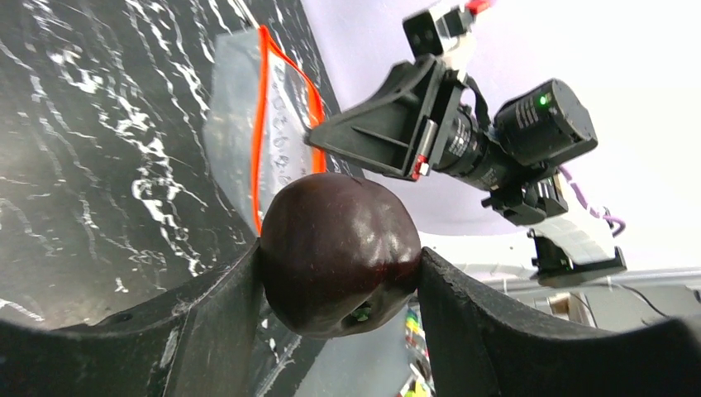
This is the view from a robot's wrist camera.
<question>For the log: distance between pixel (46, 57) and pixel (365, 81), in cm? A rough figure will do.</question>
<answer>61</answer>
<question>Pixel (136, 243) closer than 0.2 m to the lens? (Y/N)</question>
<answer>N</answer>
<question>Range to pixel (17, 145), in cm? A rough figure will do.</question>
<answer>28</answer>
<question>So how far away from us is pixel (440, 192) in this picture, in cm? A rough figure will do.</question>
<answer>85</answer>
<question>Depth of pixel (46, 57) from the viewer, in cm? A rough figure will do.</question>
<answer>31</answer>
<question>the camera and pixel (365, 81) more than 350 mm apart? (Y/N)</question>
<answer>Y</answer>
